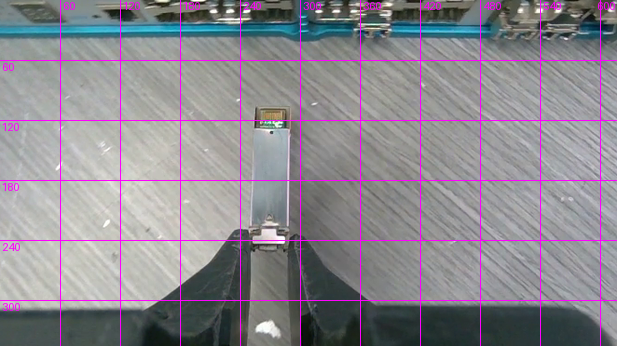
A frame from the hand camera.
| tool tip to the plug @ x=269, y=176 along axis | 1.5cm |
